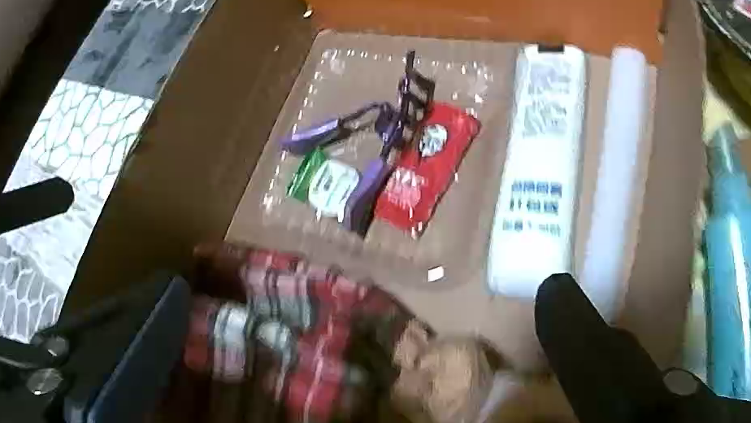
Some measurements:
Scanning the photo from the right edge inward, does the white roll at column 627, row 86 show up later than the red packet at column 428, row 163? Return JSON.
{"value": "no"}
If you kept only the pixel columns with index below width / 2, would the white roll still be visible? Return JSON.
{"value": "no"}
